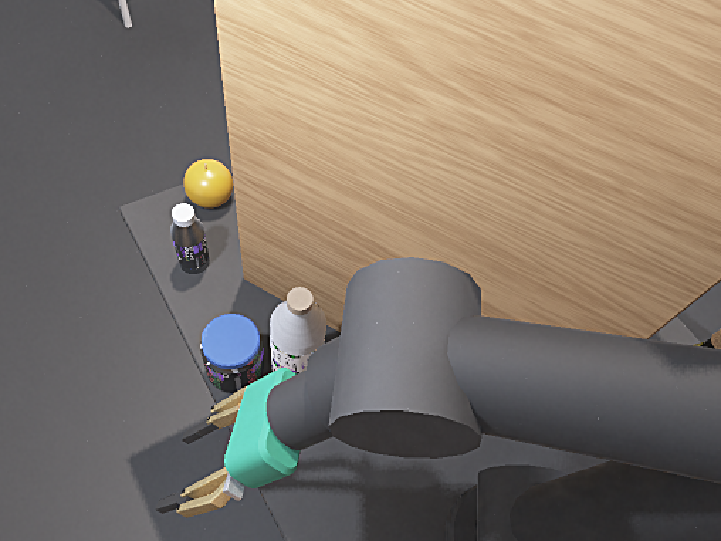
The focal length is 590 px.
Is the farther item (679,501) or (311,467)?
(311,467)

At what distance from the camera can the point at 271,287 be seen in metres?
0.89

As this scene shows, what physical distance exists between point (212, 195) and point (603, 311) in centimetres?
61.1

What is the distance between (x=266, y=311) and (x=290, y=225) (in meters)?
0.21

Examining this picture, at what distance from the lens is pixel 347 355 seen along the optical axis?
419 millimetres

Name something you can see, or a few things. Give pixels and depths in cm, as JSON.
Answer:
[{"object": "jar", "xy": [232, 352], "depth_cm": 74.6}, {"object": "bottle", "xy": [295, 331], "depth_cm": 69.7}]

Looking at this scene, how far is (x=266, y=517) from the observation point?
1495 mm

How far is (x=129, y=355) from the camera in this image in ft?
5.51

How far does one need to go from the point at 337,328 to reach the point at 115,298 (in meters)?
1.13

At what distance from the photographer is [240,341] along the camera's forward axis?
75.5 centimetres

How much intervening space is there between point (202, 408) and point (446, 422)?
4.477 feet

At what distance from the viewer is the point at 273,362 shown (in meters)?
0.79

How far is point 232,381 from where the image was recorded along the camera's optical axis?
0.77 m

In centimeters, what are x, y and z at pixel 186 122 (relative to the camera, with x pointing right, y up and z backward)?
(-63.3, 53.6, -216.8)

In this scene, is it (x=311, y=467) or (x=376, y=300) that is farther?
(x=311, y=467)

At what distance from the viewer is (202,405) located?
5.341ft

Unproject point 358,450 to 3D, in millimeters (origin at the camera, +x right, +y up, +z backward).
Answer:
(-3, -244, -796)
